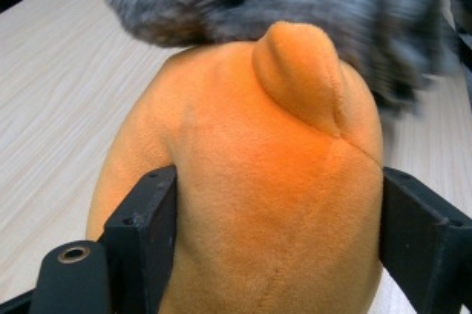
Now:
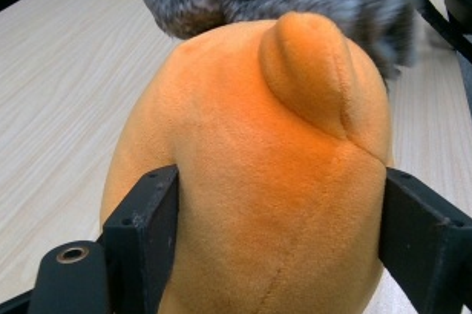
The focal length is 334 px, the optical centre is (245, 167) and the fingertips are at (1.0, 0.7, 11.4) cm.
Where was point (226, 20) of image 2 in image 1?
[205, 30]
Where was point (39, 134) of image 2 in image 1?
[30, 144]
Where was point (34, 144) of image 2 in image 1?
[25, 155]
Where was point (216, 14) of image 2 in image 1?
[190, 24]
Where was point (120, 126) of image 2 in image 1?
[111, 138]
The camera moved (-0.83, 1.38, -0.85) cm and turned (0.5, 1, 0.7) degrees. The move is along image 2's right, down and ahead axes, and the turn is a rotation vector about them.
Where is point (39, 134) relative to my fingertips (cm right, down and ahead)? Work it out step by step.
Same point in image 1: (30, 144)
Lens distortion: small
With the camera's turn undone = (30, 144) rotated by (-0.5, -1, -0.7) degrees = (22, 149)
Parallax in x = 22 − 39 = -17 px
Pixels from centre = 22 − 245 = -223 px
Depth = (focal length × move right − pixels from centre × move ahead) / parallax = (334 × (-0.83) − (-223) × (-0.85)) / (-17) = (-277.22 − 189.55) / (-17) = -466.77 / (-17) = 27.5 cm
Right of the camera ≈ -17.2 cm
Down from the camera ≈ -2.8 cm
Offset = (right, down, depth) − fingertips = (-17.2, -2.8, 27.5) − (1.0, 0.7, 11.4) = (-18.2, -3.5, 16.1) cm
Is that point where the fingertips would close? no
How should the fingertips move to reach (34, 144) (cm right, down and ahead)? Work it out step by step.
Same point in image 1: (25, 155)
Lens distortion: small
With the camera's turn undone = (25, 155) rotated by (-0.5, -1, -0.7) degrees = (16, 161)
Parallax in x = 16 − 34 = -18 px
Pixels from centre = 16 − 245 = -229 px
Depth = (focal length × move right − pixels from centre × move ahead) / parallax = (334 × (-0.83) − (-229) × (-0.85)) / (-18) = (-277.22 − 194.65) / (-18) = -471.87 / (-18) = 26.2 cm
Right of the camera = (x − centre x) × depth / focal length = (34 − 245) × 26.2 / 334 = -16.6 cm
Down from the camera = (y − centre y) × depth / focal length = (144 − 167) × 26.2 / 334 = -1.8 cm
Offset = (right, down, depth) − fingertips = (-16.6, -1.8, 26.2) − (1.0, 0.7, 11.4) = (-17.6, -2.5, 14.8) cm
Is that point where the fingertips would close? no
